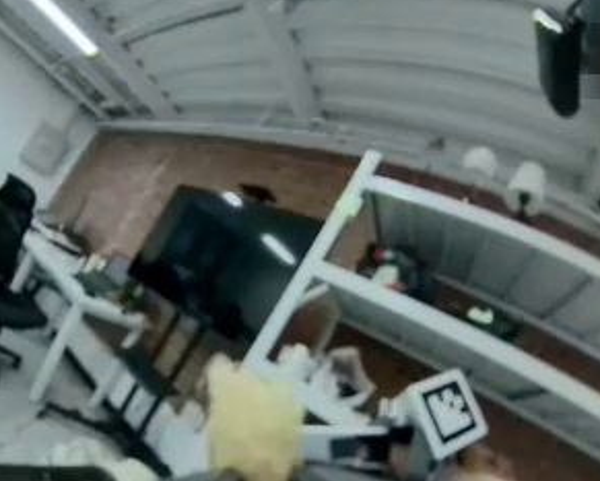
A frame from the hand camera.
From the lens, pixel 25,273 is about 193 centimeters away.
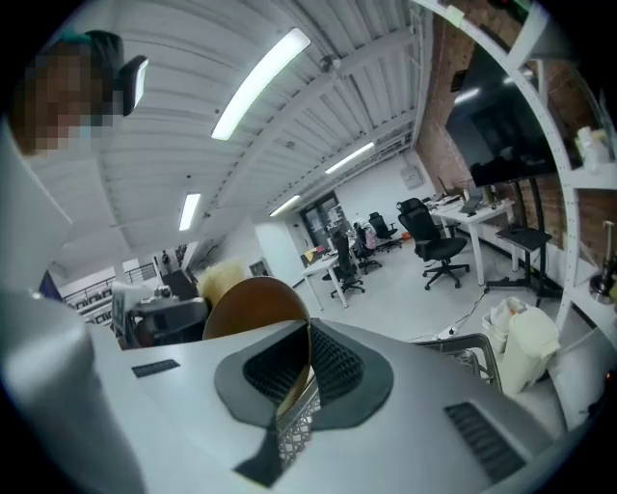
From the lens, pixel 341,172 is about 395 centimeters away.
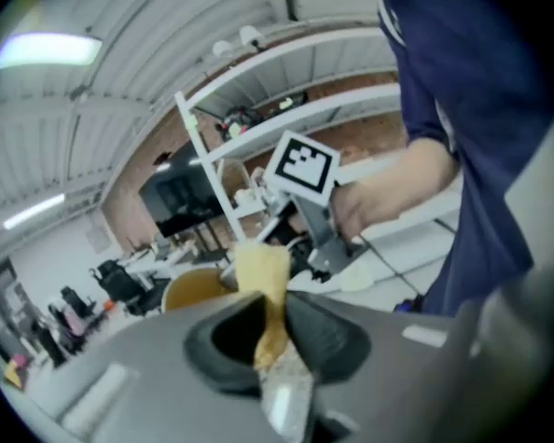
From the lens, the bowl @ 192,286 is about 12 centimeters away.
